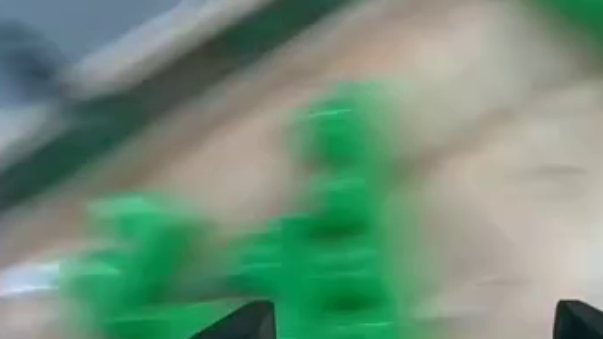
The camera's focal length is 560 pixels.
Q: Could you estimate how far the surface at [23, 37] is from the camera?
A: 30.8 cm.
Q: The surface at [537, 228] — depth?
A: 26.4 cm.
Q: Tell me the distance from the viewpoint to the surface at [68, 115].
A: 27.4 cm.
